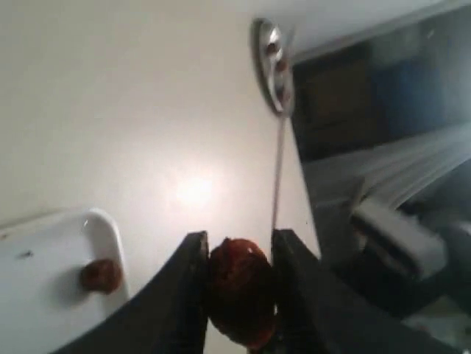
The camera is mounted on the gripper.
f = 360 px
Operator: Along the viewing direction, how far away is the reddish-brown date at (x=241, y=288), in m? Roughly is fine. Answer in a sentence.
Robot: Judging by eye, the reddish-brown date at (x=241, y=288) is 0.10 m from the camera.
